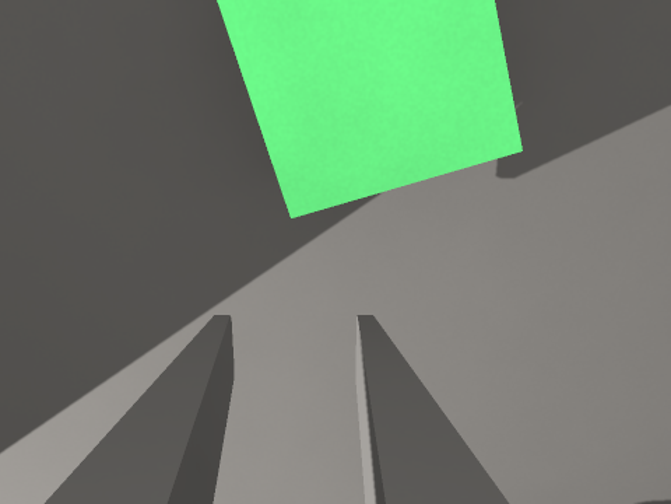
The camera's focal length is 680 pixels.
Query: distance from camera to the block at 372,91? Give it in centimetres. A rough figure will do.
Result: It's about 10 cm away.
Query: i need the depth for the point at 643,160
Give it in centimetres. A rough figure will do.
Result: Estimated at 13 cm.
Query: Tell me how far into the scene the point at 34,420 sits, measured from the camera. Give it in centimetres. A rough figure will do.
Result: Maybe 15 cm.
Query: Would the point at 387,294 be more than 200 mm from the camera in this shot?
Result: no
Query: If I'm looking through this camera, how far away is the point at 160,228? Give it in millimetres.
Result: Estimated at 132 mm.
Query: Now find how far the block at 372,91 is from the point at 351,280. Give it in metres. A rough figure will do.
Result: Close to 0.05 m.
